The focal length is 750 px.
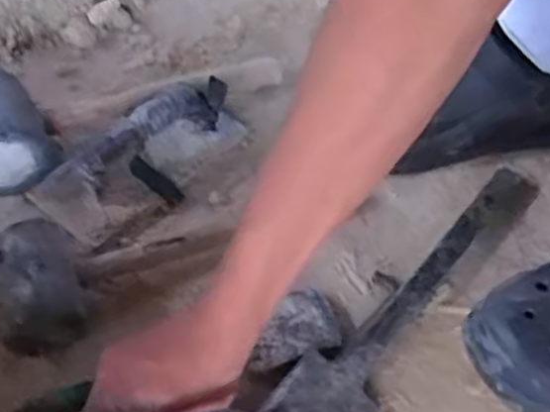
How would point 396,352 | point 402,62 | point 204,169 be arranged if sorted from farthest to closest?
point 204,169, point 396,352, point 402,62

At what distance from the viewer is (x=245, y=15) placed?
76.3 centimetres

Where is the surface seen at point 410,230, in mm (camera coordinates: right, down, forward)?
(111, 20, 609)

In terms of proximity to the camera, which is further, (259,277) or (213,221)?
(213,221)

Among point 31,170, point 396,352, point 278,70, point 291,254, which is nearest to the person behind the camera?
point 291,254

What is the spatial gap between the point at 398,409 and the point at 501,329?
0.093 metres

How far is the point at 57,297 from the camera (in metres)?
0.516

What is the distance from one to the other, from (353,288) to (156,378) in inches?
7.57

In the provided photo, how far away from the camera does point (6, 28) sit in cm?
71.2

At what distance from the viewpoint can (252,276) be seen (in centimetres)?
42.1

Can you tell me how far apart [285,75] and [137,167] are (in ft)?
0.615

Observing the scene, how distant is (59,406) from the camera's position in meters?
0.518

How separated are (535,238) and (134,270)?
1.036ft

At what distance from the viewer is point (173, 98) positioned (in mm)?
616

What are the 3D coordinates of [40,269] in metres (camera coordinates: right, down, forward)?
(-0.160, 0.043, 0.509)

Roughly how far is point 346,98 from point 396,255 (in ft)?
0.799

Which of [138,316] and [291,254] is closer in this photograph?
[291,254]

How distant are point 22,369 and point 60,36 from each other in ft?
1.091

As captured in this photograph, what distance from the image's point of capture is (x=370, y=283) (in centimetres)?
57.5

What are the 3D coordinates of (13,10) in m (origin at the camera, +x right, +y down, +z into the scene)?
(-0.249, -0.186, 0.704)

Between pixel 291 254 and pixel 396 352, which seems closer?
pixel 291 254

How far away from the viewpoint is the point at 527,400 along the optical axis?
46.7cm

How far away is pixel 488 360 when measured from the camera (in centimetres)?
48.4
